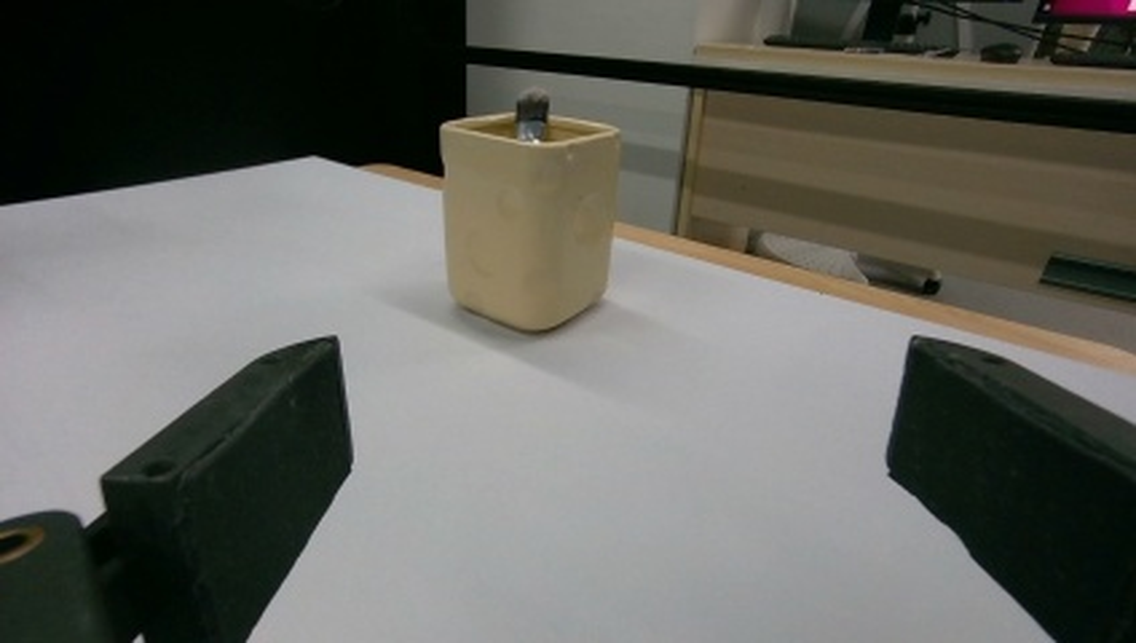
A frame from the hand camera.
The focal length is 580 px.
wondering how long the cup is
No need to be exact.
146 millimetres.
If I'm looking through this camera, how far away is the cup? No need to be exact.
297 millimetres.
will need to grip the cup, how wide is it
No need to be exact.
98 millimetres.
